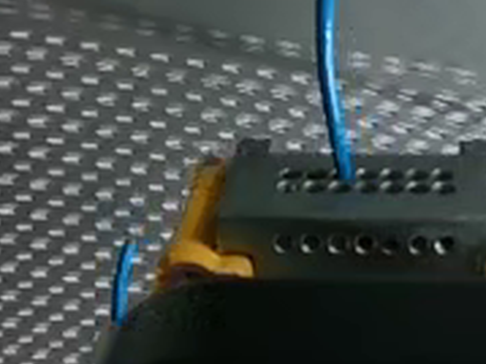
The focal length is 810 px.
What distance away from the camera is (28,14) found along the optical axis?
0.48m

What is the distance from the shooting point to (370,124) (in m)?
0.46

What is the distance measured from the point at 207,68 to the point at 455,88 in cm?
14.1

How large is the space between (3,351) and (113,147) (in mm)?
169

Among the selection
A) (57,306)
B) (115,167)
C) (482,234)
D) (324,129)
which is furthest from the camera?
(57,306)

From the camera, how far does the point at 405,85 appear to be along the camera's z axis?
448mm

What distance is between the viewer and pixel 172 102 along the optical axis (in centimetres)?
48.0

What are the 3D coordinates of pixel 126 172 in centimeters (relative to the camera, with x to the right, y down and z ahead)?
(-6.9, -0.6, 50.3)

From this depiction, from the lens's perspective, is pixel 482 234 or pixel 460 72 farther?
pixel 460 72

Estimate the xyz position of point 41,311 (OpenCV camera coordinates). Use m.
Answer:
(-0.127, 0.082, 0.553)

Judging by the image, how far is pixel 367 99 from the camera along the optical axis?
1.496 feet

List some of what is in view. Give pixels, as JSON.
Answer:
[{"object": "dark grey perforated connector", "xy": [362, 218]}]

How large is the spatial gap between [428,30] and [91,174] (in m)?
0.22

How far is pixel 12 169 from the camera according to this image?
518 mm

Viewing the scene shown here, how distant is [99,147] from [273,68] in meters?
0.12

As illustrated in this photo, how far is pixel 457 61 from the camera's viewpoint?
1.436ft

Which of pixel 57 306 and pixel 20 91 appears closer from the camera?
pixel 20 91

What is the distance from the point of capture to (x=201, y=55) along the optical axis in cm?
46.6
